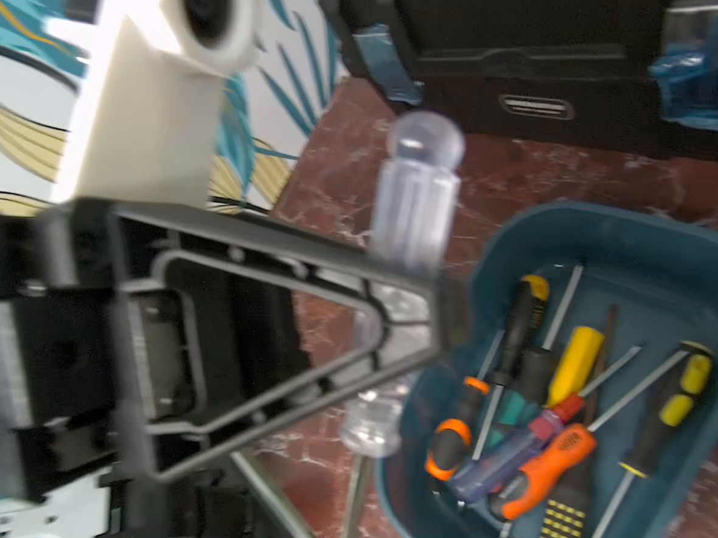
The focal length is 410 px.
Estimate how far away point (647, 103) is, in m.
0.269
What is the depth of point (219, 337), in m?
0.107
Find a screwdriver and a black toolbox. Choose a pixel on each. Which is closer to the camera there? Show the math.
Screwdriver: at (574, 444), depth ≈ 26.2 cm
Black toolbox: at (496, 36), depth ≈ 29.2 cm
Depths: 26.2 < 29.2
Closer to the camera: screwdriver
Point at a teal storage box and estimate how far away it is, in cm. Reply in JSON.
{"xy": [687, 284], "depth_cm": 26.8}
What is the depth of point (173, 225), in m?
0.093
